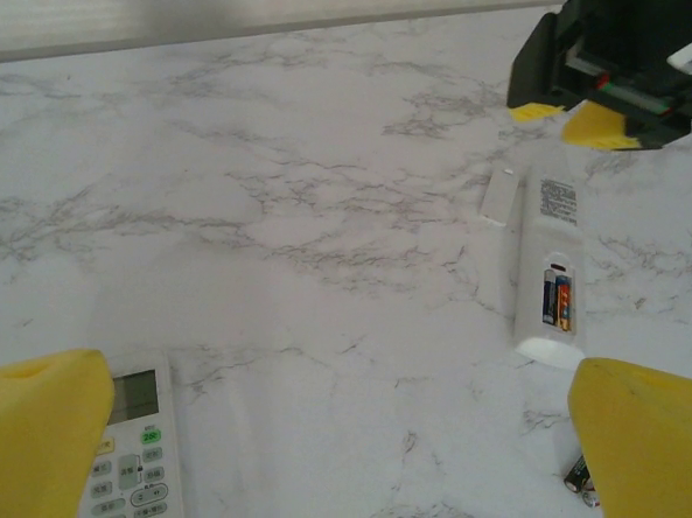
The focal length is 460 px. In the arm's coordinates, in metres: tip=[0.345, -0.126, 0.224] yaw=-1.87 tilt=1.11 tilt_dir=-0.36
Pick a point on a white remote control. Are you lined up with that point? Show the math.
White remote control: pixel (545, 250)
Spot straight below the gripper: (298, 481)
Gap right in the image ≈ 0.182 m
Gap up in the image ≈ 0.165 m
Image right, in the arm's axes = (cos(yaw), sin(yaw)) = (cos(-1.87), sin(-1.87)) = (-0.295, -0.956)
Image up, in the arm's axes = (-sin(yaw), cos(yaw)) = (0.956, -0.295)
Move = gap right × image right + gap up × image up = 0.182 × (-0.295, -0.956) + 0.165 × (0.956, -0.295) = (0.104, -0.223) m
New position = tip + move = (0.345, -0.126) + (0.104, -0.223) = (0.449, -0.349) m
Distance to move = √(0.104² + (-0.223)²) = 0.246 m
Lined up (within 0.02 m)? 0.246 ≥ 0.02, so no
